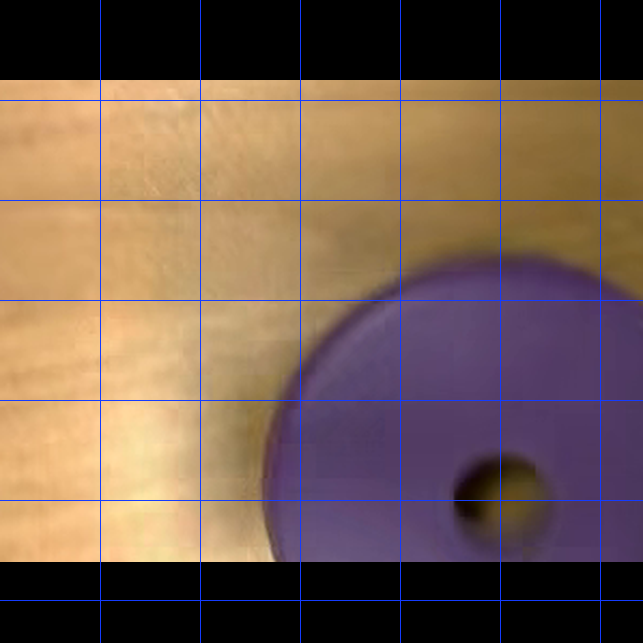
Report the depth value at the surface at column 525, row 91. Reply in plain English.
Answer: 0.143 meters from the camera.
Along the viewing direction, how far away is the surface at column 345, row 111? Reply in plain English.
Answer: I'd say 0.147 meters.
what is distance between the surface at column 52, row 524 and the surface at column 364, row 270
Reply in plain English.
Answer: Around 0.075 meters, point to point.
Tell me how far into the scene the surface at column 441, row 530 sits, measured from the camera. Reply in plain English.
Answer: Estimated at 0.131 meters.
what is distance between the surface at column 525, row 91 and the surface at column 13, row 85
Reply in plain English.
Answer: About 0.089 meters.
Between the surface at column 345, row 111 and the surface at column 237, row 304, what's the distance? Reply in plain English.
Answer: The distance is about 0.038 meters.
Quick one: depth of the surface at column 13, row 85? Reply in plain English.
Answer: The surface at column 13, row 85 sits about 0.153 meters away.
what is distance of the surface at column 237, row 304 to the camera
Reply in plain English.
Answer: 0.152 meters, roughly.
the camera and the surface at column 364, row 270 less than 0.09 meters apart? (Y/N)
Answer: N.
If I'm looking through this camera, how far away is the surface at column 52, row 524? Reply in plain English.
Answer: About 0.159 meters.
